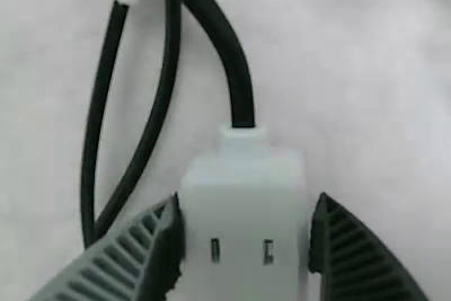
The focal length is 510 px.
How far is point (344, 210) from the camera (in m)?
0.12
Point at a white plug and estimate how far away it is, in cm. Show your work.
Location: (245, 206)
Edges: (186, 241), (307, 241)
Span in the image = 307 - 186 = 121 px
True span ≈ 2.8 cm
Distance = focal length · true span / span in the image = 510 · 2.8 / 121 = 11.8 cm
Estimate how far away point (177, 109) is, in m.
0.14
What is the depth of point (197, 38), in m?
0.13
